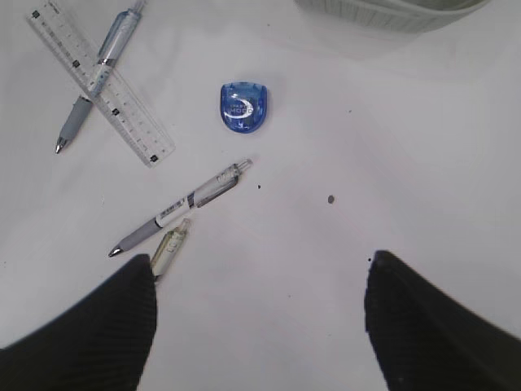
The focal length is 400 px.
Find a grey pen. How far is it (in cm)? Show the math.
Location: (226, 179)
Endpoints: (112, 256), (252, 163)
Size in the image = √((252 - 112)² + (256 - 163)²) = 168 px
True size ≈ 14.9 cm
Depth = focal length · true size / size in the image = 400 · 14.9 / 168 = 35.5 cm
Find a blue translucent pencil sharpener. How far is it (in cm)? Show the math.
Location: (242, 99)
Endpoints: (244, 82), (244, 133)
Size in the image = 133 - 82 = 51 px
True size ≈ 4.0 cm
Depth = focal length · true size / size in the image = 400 · 4.0 / 51 = 31.4 cm
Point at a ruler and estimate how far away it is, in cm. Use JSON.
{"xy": [53, 24], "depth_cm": 34.8}
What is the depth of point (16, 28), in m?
0.354
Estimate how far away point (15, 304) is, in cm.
37.9
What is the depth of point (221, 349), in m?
0.352
